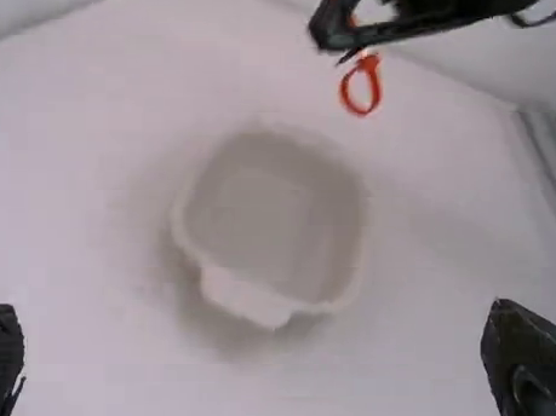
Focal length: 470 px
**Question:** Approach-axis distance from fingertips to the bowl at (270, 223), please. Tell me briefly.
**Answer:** Looks like 0.270 metres.

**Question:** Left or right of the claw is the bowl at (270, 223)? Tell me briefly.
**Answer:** Easy: right.

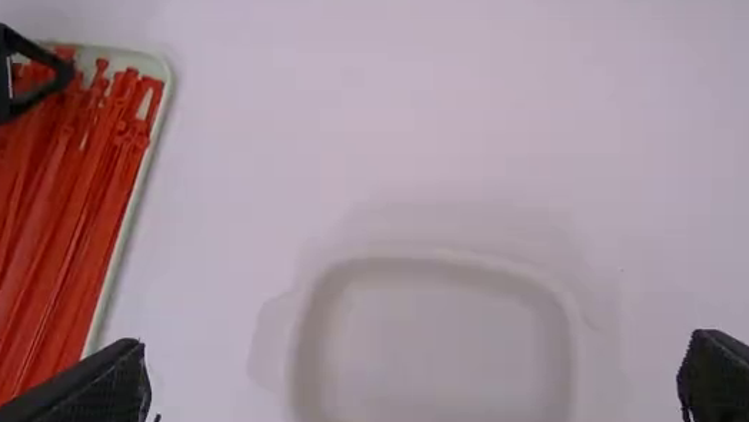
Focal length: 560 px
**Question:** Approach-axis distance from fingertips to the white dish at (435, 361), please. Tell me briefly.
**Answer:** Looks like 0.225 metres.

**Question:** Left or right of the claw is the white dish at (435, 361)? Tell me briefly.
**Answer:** Easy: right.

